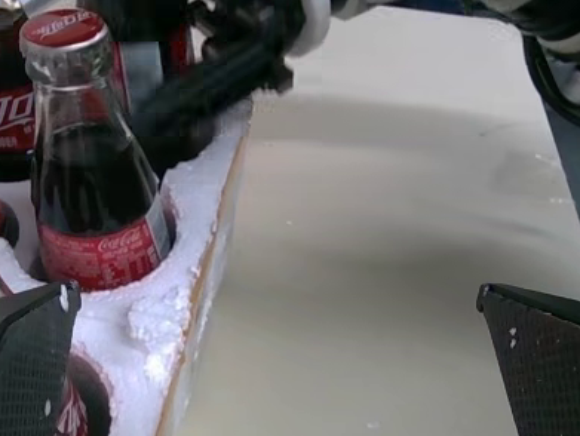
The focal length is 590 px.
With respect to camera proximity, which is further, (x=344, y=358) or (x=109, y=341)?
(x=344, y=358)

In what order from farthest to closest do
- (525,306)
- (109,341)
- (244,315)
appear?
(244,315) > (109,341) > (525,306)

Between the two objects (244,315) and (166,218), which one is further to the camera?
(244,315)

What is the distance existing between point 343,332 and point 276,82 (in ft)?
0.454

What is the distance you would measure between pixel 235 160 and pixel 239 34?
54mm

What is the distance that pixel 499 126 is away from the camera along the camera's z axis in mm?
497

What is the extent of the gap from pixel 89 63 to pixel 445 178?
311 millimetres

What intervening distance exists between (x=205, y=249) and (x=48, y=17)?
98 millimetres

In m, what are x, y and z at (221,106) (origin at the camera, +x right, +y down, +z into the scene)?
(-0.029, -0.047, 0.251)

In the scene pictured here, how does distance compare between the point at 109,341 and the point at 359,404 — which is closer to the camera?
the point at 109,341

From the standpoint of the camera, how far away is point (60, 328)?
89 millimetres

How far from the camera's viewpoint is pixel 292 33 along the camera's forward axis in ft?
0.847

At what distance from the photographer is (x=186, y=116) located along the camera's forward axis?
9.59 inches

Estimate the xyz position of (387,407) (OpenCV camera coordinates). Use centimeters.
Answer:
(4.8, 9.4, 28.9)

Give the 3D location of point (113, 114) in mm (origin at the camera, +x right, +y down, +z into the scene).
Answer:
(-59, -35, 193)

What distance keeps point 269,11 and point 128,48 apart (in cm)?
6.1

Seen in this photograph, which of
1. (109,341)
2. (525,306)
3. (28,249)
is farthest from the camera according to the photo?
(28,249)

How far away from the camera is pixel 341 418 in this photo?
0.280 metres

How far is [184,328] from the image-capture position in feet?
0.642

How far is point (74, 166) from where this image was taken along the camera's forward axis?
193 millimetres

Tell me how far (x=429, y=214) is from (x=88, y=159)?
0.264 metres

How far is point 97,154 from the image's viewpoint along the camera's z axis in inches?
7.63

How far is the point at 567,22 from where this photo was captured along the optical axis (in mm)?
321
